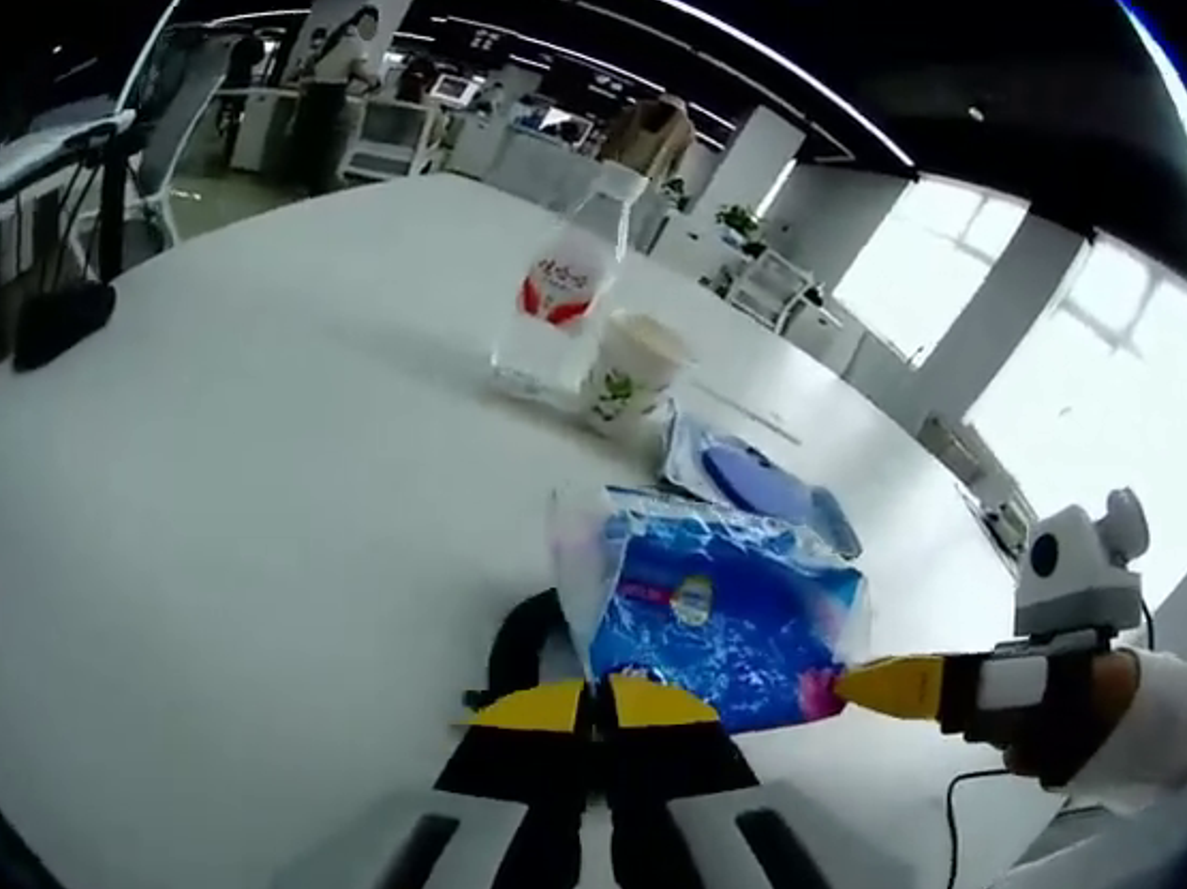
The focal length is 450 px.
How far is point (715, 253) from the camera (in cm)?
289.8
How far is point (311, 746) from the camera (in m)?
0.117
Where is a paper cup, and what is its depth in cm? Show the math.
Location: (642, 355)
Opposite edges: (597, 355), (662, 400)
Apparent span = √((662 - 597)² + (400 - 355)²) = 79 px
Actual span ≈ 5.5 cm
Depth = focal length × actual span / apparent span = 450 × 5.5 / 79 = 31.3 cm
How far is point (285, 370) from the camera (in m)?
0.231
